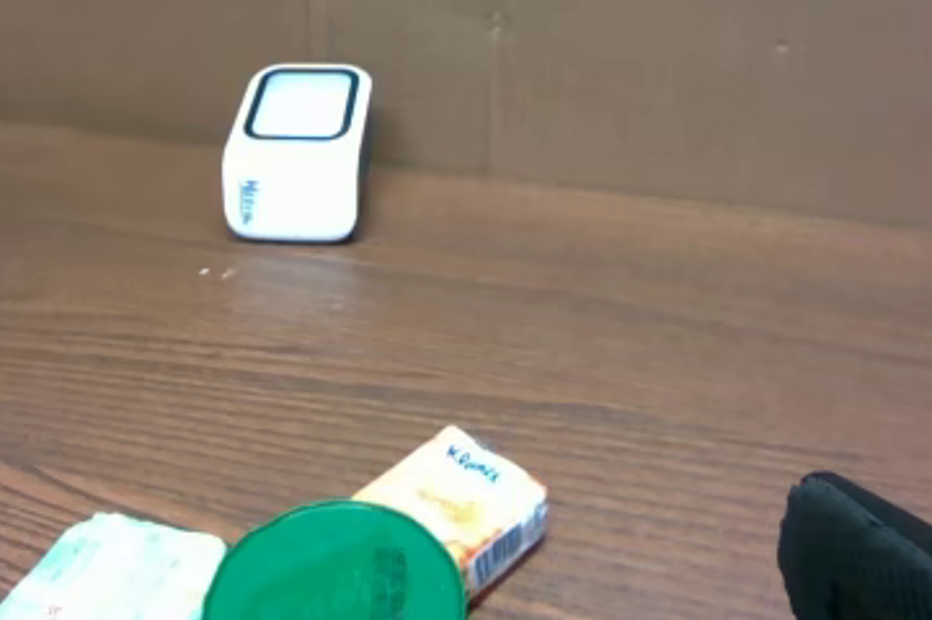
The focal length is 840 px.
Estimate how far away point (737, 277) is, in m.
0.50
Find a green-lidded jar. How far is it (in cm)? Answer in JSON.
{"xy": [336, 598], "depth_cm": 20.6}
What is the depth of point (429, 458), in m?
0.33
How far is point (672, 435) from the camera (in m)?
0.38
